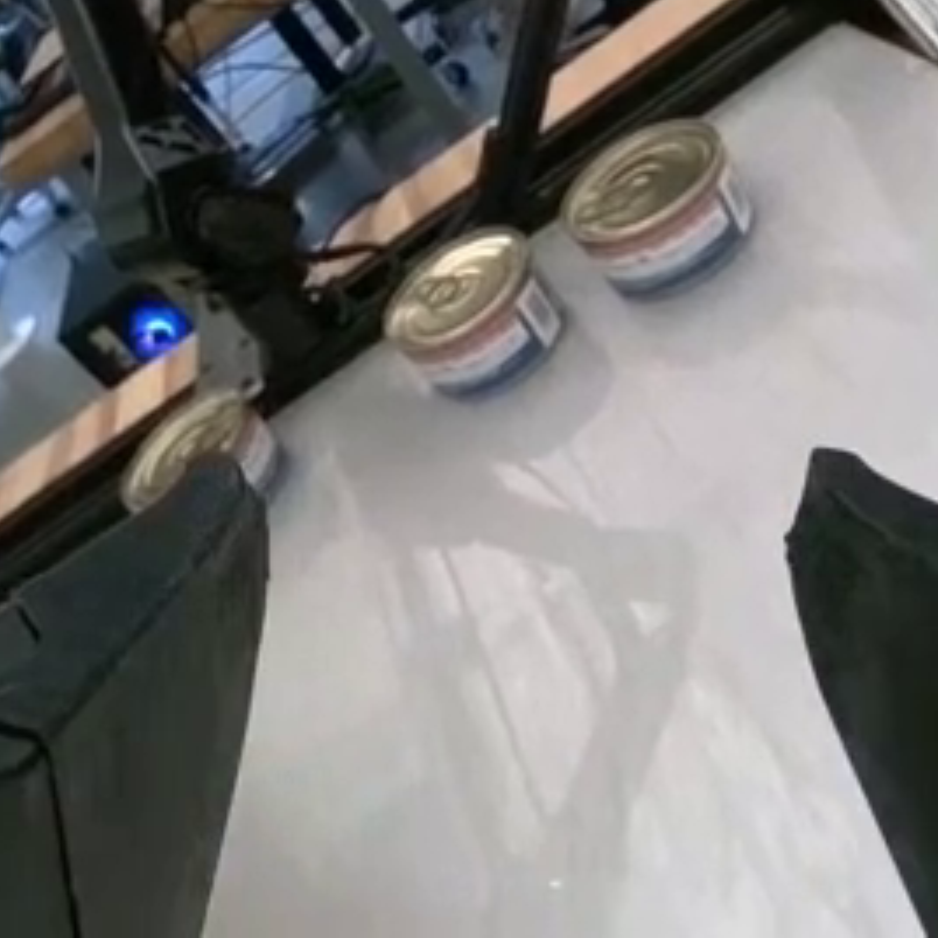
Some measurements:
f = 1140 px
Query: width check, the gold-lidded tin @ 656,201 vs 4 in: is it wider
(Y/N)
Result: N
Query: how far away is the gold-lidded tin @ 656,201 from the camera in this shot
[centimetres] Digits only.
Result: 52.9
